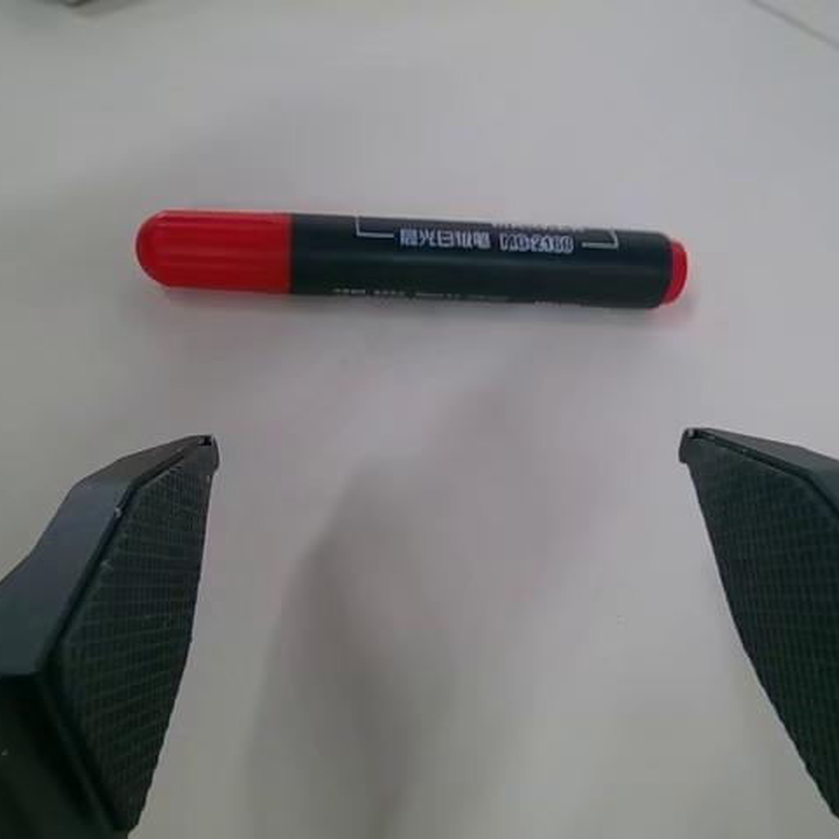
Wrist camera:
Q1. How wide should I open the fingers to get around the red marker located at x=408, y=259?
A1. 1.6 cm

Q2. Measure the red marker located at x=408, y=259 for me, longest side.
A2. 11.9 cm

